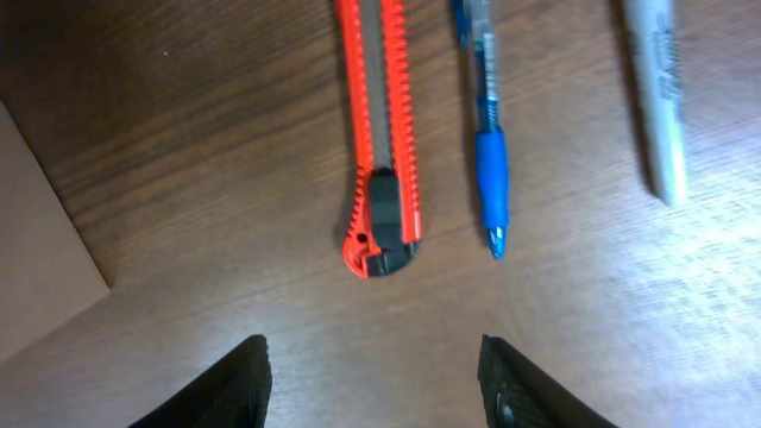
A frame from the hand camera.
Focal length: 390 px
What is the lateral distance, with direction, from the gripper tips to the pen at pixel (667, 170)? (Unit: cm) 11.3 centimetres to the right
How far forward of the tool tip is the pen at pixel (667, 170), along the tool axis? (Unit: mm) Approximately 72 millimetres
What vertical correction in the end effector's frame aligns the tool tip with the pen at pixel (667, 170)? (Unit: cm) 2.4 centimetres up
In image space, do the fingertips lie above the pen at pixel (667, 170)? No
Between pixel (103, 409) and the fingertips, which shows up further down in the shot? Pixel (103, 409)
